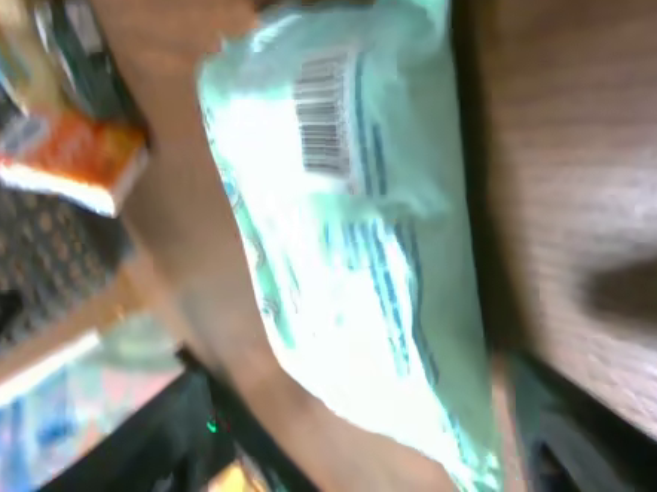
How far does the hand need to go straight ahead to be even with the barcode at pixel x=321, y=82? About 21 millimeters.
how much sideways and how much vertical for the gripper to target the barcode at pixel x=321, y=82 Left by 4 millimeters, up by 57 millimeters.
